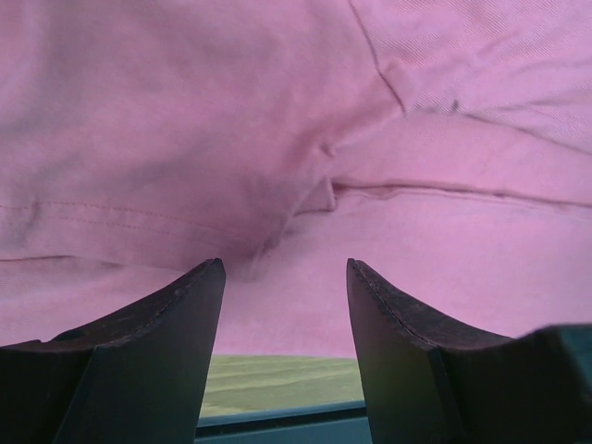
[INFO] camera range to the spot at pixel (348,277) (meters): 0.145
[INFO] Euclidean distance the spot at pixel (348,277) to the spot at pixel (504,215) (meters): 0.123
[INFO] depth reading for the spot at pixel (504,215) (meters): 0.211
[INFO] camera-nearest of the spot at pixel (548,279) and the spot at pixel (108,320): spot at pixel (108,320)
